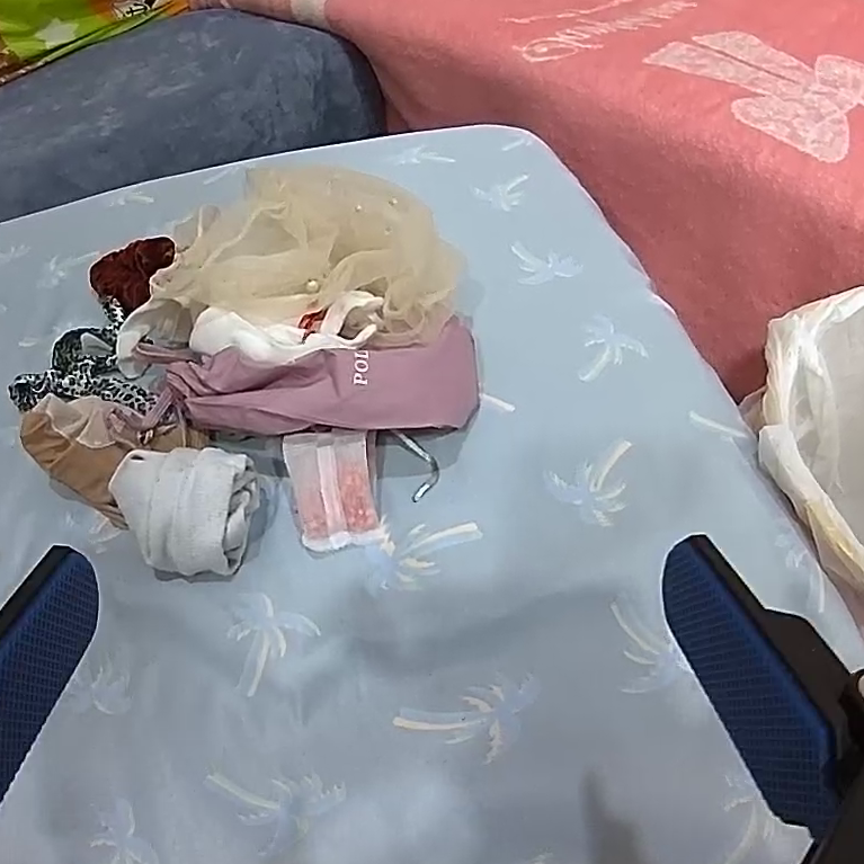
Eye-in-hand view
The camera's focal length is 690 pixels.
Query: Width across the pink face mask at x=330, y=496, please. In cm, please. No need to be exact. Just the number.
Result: 4
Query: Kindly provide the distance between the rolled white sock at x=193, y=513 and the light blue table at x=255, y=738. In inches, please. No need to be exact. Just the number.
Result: 4
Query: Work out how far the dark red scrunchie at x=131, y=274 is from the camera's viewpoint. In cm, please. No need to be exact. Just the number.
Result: 45
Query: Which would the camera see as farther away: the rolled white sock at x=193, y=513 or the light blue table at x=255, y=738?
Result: rolled white sock
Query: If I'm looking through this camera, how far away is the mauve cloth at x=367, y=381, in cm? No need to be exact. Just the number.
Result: 31
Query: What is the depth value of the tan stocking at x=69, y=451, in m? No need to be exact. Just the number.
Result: 0.33
